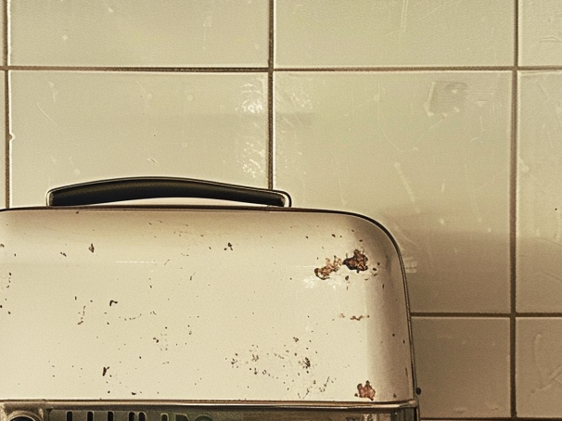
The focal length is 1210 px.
point-to-point distance the dirty toaster near column 169, row 341–the black plastic handle near column 159, row 192	10.2 centimetres.
the dirty toaster near column 169, row 341 camera depth	63.8 centimetres.
the black plastic handle near column 159, row 192 camera distance	69.9 centimetres.
viewer distance to the spot at column 134, row 122	81.5 centimetres.
the spot at column 77, row 157 camera depth	81.4 centimetres.
the spot at column 46, row 72 depth	81.5 centimetres.
